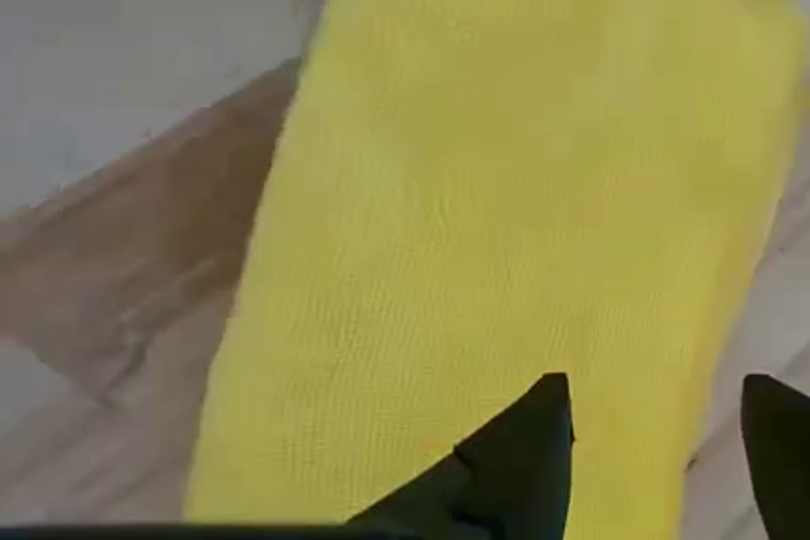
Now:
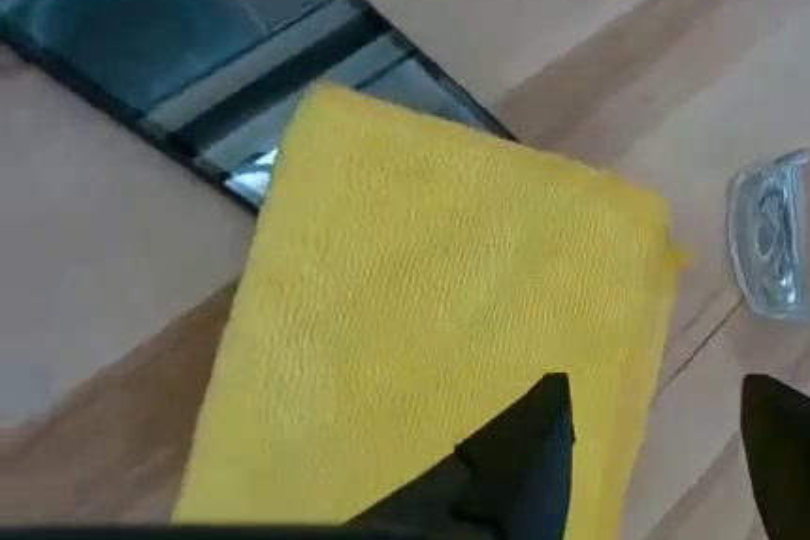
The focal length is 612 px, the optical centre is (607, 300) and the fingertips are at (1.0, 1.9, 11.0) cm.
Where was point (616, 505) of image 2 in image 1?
[706, 384]
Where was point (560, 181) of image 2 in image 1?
out of view
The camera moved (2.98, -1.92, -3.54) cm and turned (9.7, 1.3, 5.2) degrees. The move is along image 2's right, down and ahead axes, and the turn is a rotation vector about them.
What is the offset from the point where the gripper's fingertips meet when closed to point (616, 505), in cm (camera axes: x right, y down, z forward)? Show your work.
Match in image 1: (706, 384)
Lens distortion: small
Corrected for the turn = (706, 384) rotated by (-9.7, -1.3, -5.2) degrees = (707, 483)
Parallax in x = 707 − 616 = 91 px
Pixels from centre = 707 − 607 = 100 px
Depth = (focal length × move right − pixels from centre × move ahead) / parallax = (612 × 2.98 − 100 × (-3.54)) / 91 = (1823.76 − (-354)) / 91 = 2177.76 / 91 = 23.9 cm
Right of the camera = (x − centre x) × depth / focal length = (616 − 607) × 23.9 / 612 = 0.4 cm
Down from the camera = (y − centre y) × depth / focal length = (505 − 300) × 23.9 / 612 = 8.0 cm
Offset = (right, down, depth) − fingertips = (0.4, 8.0, 23.9) − (1.0, 1.9, 11.0) = (-0.6, 6.1, 12.9) cm
Would the fingertips close on that exact spot? no
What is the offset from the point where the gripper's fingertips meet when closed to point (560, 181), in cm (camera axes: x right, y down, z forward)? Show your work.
Match in image 1: out of view, so can't triangulate
Depth by eye ≈ 22.0 cm
Right of the camera = (x − centre x) × depth / focal length = (560 − 607) × 22.0 / 612 = -1.7 cm
Down from the camera = (y − centre y) × depth / focal length = (181 − 300) × 22.0 / 612 = -4.3 cm
Offset = (right, down, depth) − fingertips = (-1.7, -4.3, 22.0) − (1.0, 1.9, 11.0) = (-2.7, -6.2, 11.0) cm
Would the fingertips close on that exact spot? no
